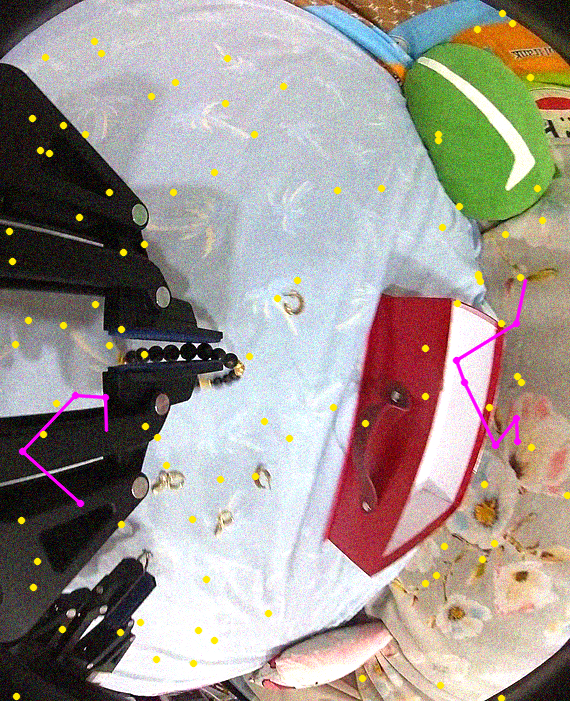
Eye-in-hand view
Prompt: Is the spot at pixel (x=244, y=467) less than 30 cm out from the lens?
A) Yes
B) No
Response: A)

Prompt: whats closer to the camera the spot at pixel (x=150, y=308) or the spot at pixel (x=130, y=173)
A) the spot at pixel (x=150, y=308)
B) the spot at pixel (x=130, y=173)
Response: A)

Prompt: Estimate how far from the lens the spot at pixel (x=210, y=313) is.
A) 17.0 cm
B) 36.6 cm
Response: A)

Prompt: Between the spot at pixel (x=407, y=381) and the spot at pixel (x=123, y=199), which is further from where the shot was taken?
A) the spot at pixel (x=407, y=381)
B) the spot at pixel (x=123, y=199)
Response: A)

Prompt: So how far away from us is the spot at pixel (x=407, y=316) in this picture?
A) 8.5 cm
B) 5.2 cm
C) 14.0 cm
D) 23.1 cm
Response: D)

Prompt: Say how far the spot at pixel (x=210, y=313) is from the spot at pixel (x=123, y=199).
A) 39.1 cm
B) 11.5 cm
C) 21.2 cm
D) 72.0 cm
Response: B)

